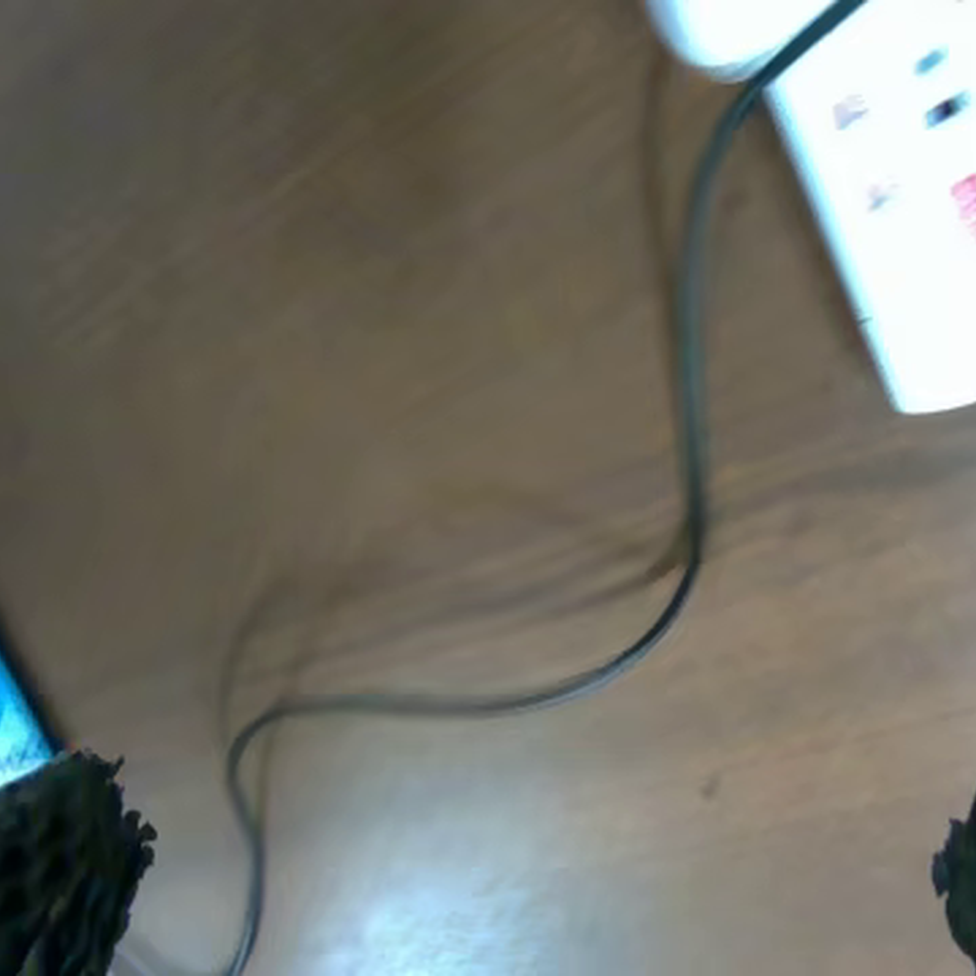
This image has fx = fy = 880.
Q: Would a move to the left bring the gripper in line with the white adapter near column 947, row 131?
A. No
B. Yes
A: A. No
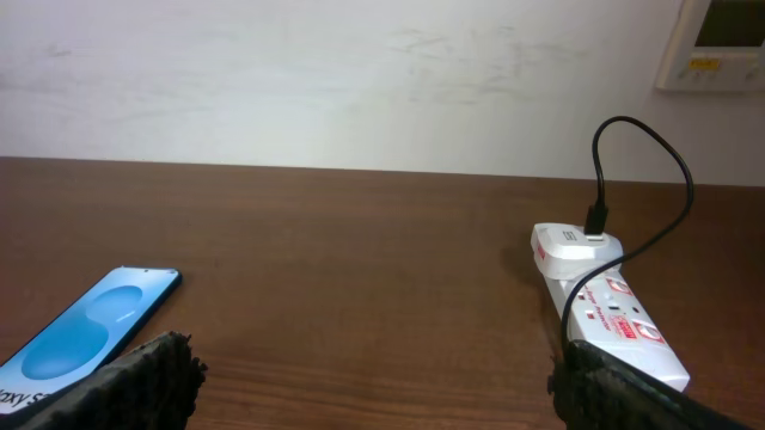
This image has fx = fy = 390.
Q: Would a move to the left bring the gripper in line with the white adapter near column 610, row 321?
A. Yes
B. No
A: B. No
